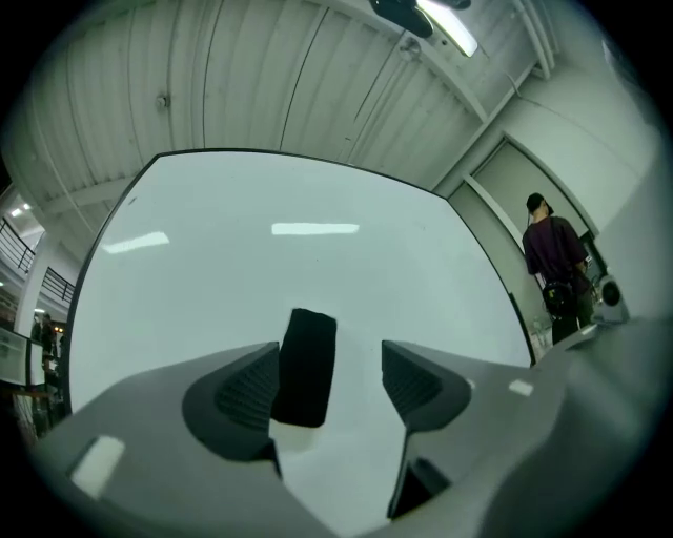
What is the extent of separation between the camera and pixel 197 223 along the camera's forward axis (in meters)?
0.18

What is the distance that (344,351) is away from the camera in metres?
0.17

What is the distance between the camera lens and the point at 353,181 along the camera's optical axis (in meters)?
0.38

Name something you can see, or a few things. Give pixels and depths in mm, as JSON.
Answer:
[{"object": "eraser", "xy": [306, 361], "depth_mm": 146}]

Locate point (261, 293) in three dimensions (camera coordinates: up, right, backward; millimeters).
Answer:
(-30, -84, -169)

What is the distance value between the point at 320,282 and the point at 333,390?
127 mm

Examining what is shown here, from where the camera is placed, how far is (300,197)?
277 mm

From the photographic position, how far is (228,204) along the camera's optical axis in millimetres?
213

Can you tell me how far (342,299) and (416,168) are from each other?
2106 mm

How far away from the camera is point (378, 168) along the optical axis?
154.3 centimetres

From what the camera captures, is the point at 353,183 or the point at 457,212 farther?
the point at 457,212

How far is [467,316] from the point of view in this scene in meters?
0.28

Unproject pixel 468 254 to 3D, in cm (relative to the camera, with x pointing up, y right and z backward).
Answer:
(4.2, 43.2, -43.0)

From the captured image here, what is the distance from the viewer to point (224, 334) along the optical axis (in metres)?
0.13

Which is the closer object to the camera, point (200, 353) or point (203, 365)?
point (203, 365)

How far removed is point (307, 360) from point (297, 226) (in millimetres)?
186

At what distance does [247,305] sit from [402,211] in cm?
40.6
